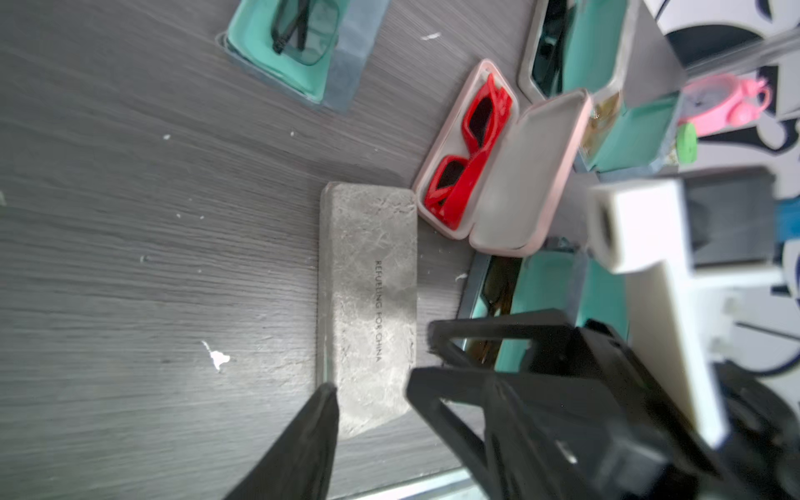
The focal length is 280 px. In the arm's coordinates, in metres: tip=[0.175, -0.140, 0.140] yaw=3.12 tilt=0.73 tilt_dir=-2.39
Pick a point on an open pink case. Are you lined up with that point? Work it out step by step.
Open pink case: at (519, 181)
Going straight down, the gripper lands at: (320, 327)
Error right in the picture ≈ 0.162 m
Error up in the picture ≈ 0.101 m
Picture right, in the arm's axes = (cos(yaw), sin(yaw)) = (cos(3.12), sin(3.12)) = (-1.000, 0.022)
Picture up, in the arm's axes = (-sin(yaw), cos(yaw)) = (-0.022, -1.000)
Move = error right × picture right + error up × picture up = 0.162 × (-1.000, 0.022) + 0.101 × (-0.022, -1.000) = (-0.164, -0.097) m
New position = tip + move = (0.175, -0.140) + (-0.164, -0.097) = (0.011, -0.237) m
Length of the move = √((-0.164)² + (-0.097)²) = 0.191 m
Lined up (within 0.02 m)? 0.191 ≥ 0.02, so no
